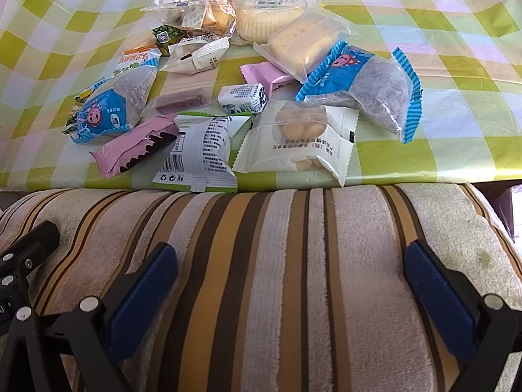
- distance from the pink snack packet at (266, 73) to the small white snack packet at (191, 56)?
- About 7.0 centimeters.
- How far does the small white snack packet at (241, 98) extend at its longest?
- About 3.7 centimeters.
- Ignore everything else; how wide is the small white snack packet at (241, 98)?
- About 2.2 centimeters.
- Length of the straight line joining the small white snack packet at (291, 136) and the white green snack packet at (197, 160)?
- About 6.2 centimeters.
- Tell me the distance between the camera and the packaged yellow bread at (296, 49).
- About 18.6 centimeters.
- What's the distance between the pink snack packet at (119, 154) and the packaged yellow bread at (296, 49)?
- About 14.5 centimeters.
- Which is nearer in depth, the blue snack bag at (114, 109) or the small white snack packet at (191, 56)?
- The blue snack bag.
